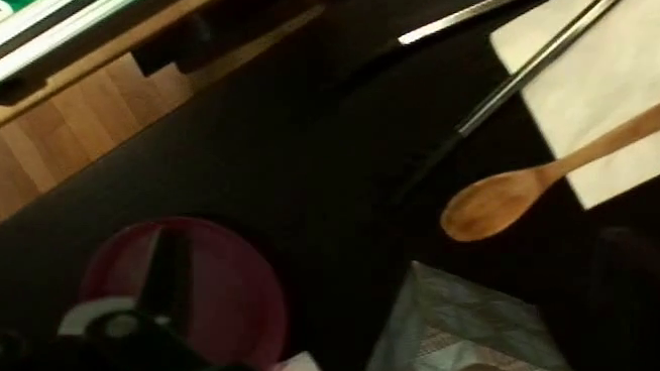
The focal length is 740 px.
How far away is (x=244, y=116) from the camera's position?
62.3 cm

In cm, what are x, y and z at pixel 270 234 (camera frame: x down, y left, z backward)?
(4.3, 5.3, -64.7)

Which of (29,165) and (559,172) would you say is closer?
(559,172)

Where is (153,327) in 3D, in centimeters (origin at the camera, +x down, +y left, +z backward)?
(2.2, 2.8, -11.4)

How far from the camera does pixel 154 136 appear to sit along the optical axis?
24.74 inches

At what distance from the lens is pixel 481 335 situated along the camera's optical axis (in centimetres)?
54.8

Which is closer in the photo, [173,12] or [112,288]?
[173,12]

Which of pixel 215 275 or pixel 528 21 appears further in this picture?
pixel 215 275

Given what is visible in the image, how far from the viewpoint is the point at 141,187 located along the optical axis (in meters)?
0.640

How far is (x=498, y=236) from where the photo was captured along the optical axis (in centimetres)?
64.4

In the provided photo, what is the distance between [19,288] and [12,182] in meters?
0.841

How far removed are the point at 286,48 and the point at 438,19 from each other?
4.85 inches

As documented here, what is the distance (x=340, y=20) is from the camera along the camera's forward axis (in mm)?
603

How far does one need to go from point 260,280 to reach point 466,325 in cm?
18.4

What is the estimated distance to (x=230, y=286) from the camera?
2.154ft

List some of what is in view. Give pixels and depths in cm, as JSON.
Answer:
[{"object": "wooden spoon", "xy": [490, 205], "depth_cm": 63.2}, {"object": "magenta plate", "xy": [242, 286], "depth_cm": 65.5}, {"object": "patterned tissue box", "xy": [465, 305], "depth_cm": 59.5}]

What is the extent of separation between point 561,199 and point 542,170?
0.030m

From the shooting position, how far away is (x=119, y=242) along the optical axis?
64.4 centimetres
